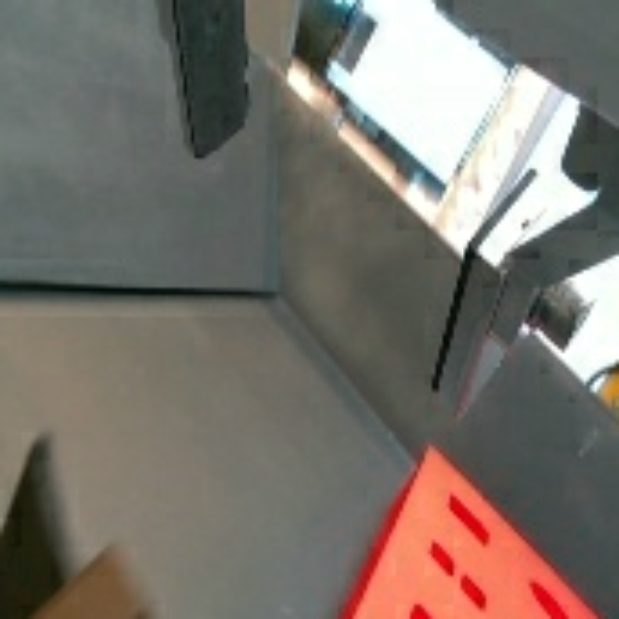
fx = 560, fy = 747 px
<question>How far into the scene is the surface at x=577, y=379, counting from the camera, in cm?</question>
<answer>51.9 centimeters</answer>
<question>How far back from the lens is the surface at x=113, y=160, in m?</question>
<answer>0.453 meters</answer>
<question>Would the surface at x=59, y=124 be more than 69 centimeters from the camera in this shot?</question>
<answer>no</answer>
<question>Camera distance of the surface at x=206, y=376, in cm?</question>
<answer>44.5 centimeters</answer>
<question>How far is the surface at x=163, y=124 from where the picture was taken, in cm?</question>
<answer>50.8 centimeters</answer>
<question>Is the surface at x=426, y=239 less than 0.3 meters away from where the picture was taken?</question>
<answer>no</answer>
